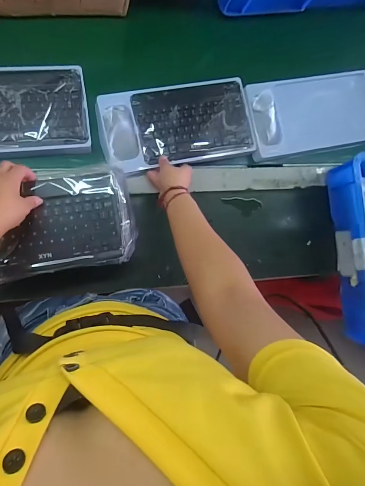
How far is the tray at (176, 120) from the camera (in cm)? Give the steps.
Opposite edges: (99, 138), (250, 117)
Actual size ≈ 32.2 cm
Size in the image = √((250 - 99)² + (138 - 117)²) = 152 px
Focal length ≈ 300 px
Distance from the camera = focal length · actual size / size in the image = 300 · 32.2 / 152 = 63.6 cm
